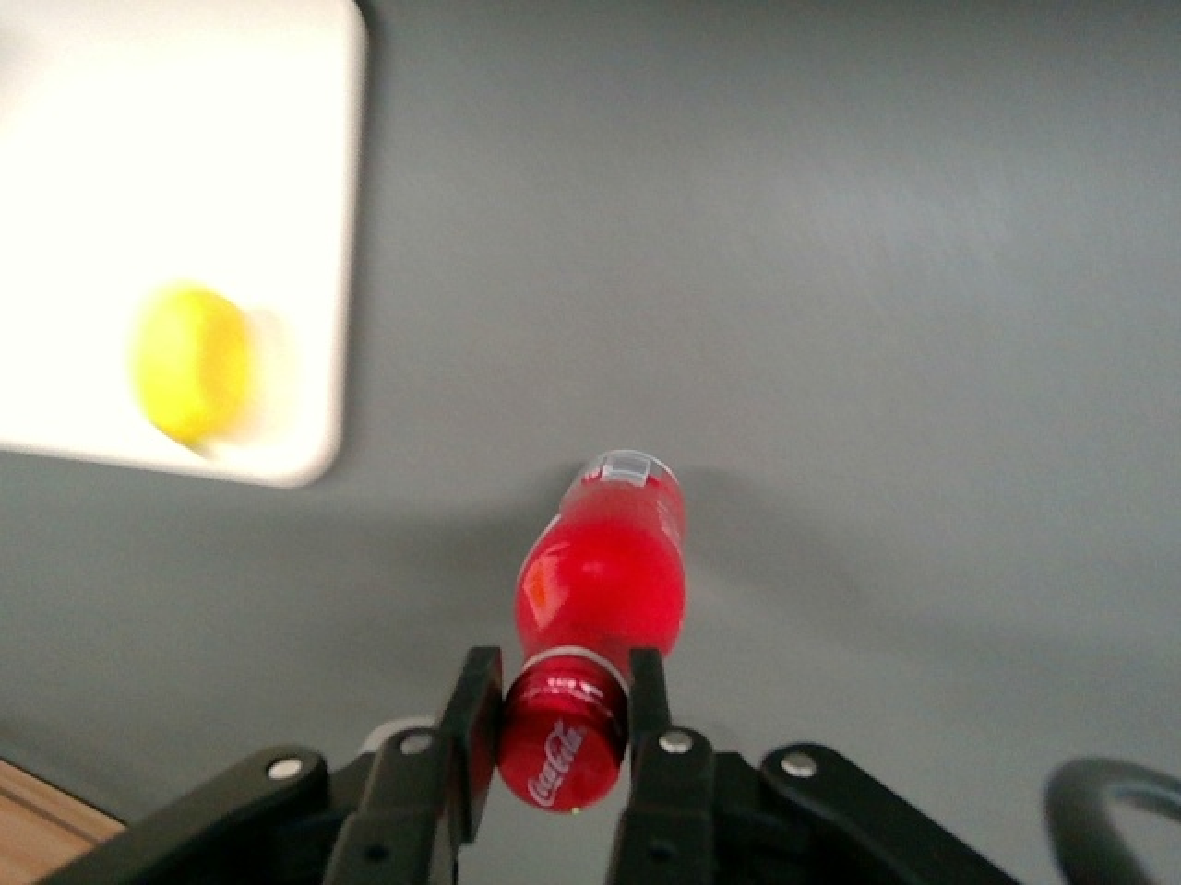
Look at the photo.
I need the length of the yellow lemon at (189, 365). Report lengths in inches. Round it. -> 3in.
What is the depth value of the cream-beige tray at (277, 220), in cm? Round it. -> It's about 37cm away.
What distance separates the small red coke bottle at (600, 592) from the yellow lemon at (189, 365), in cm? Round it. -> Close to 26cm.
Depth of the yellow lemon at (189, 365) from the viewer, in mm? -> About 338mm.
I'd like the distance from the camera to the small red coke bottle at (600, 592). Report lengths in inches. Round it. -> About 7in from the camera.
